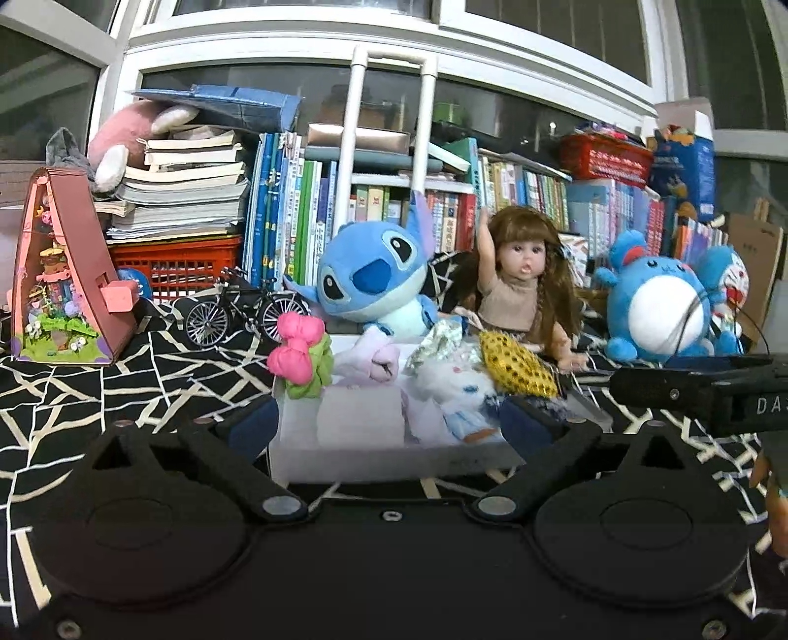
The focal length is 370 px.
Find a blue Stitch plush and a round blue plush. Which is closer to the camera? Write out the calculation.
Blue Stitch plush: at (370, 275), depth ≈ 43.5 cm
Round blue plush: at (655, 305), depth ≈ 48.7 cm
Comparison: 43.5 < 48.7
Answer: blue Stitch plush
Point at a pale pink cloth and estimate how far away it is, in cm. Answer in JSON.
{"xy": [374, 356], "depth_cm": 39.2}
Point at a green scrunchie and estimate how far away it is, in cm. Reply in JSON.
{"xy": [321, 363], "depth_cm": 35.5}
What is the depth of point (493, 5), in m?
0.687
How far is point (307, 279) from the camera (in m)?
0.554
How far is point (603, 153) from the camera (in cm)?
63.7
